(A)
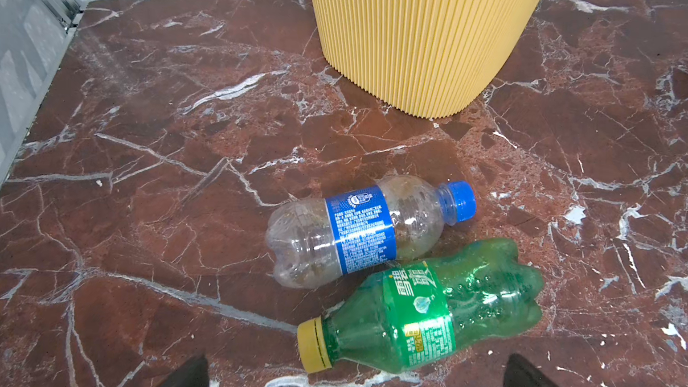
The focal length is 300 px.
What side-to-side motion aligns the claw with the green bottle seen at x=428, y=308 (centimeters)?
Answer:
4.6 centimeters right
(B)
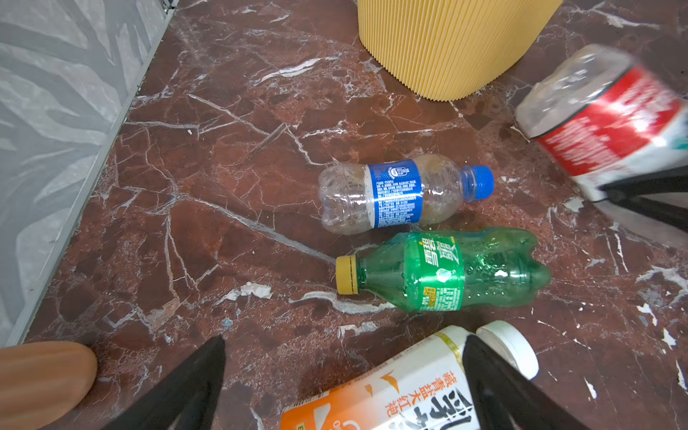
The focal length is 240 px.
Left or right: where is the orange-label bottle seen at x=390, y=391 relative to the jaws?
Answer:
Right
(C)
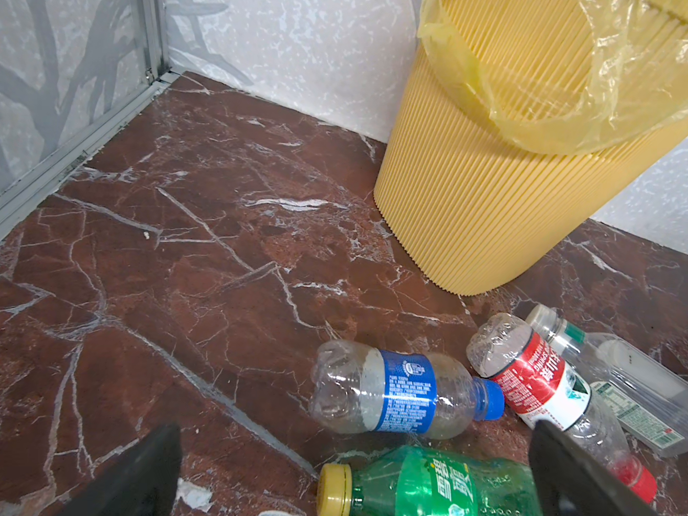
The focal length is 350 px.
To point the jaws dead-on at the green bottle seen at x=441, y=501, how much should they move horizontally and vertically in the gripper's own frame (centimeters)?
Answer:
5.5 centimeters right / 14.2 centimeters down
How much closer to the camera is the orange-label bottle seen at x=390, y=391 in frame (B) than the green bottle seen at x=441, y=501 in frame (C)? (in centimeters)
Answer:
5.2 centimeters
